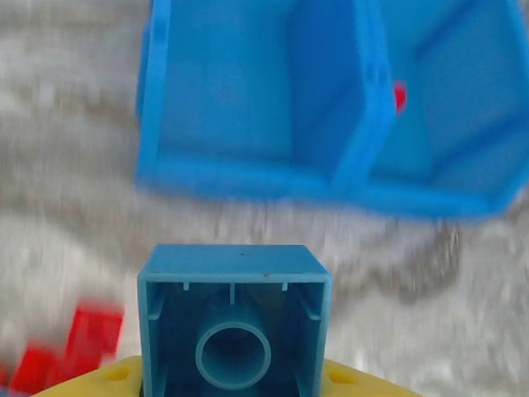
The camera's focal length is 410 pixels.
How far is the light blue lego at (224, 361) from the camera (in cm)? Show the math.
Physical size ≈ 3.0 cm
Edge pixels: (143, 361), (322, 361)
Size in pixels = 322 - 143 = 179 px
Distance from the camera = focal length × physical size / size in pixels = 410 × 3.0 / 179 = 6.9 cm
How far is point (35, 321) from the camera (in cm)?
27.7
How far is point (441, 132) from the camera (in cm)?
39.9
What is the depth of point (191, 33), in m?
0.379
